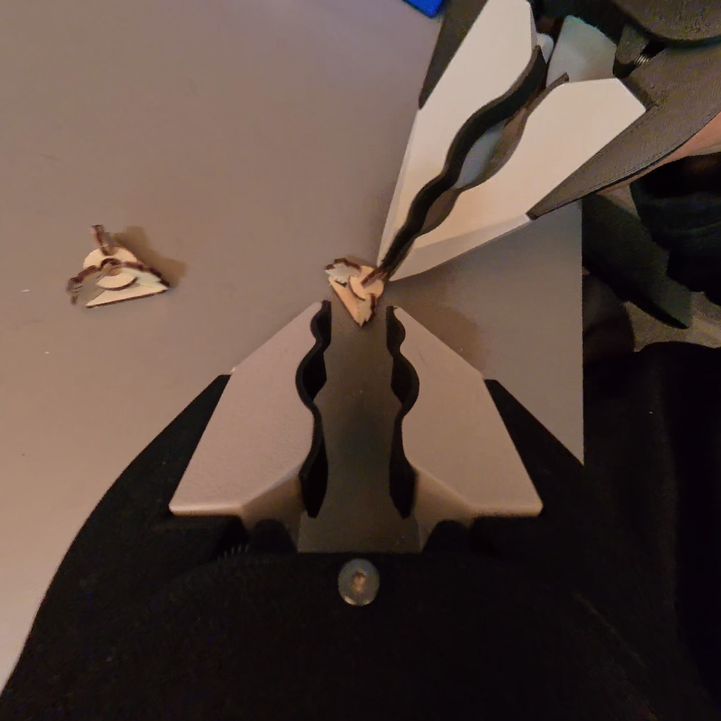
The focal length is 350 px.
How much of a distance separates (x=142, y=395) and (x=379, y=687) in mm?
129

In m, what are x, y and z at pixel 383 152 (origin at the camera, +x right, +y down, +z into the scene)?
(0.014, -0.127, 0.205)

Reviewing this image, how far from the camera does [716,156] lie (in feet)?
0.560

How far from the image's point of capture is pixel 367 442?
0.161m

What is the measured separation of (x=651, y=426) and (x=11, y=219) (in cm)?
34.2

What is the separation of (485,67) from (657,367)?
0.797ft

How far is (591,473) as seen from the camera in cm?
21.5

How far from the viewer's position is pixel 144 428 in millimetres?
134

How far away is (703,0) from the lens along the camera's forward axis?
83mm

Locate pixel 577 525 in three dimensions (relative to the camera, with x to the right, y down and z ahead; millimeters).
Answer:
(38, 29, 62)

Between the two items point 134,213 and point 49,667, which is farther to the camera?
point 134,213

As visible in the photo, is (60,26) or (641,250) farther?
(641,250)

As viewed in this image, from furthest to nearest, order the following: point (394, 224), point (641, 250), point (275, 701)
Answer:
point (641, 250) → point (394, 224) → point (275, 701)

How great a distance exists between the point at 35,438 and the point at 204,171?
13.0 centimetres

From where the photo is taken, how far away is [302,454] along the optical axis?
0.245 feet

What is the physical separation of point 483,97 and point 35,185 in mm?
177

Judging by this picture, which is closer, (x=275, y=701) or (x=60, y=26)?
(x=275, y=701)

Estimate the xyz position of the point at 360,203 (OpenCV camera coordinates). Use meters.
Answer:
(0.000, -0.089, 0.191)

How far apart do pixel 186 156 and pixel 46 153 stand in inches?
2.09

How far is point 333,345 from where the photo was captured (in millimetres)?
167

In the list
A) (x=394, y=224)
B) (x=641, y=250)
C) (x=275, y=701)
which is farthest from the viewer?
(x=641, y=250)

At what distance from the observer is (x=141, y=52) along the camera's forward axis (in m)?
0.167

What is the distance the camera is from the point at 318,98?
0.649 feet
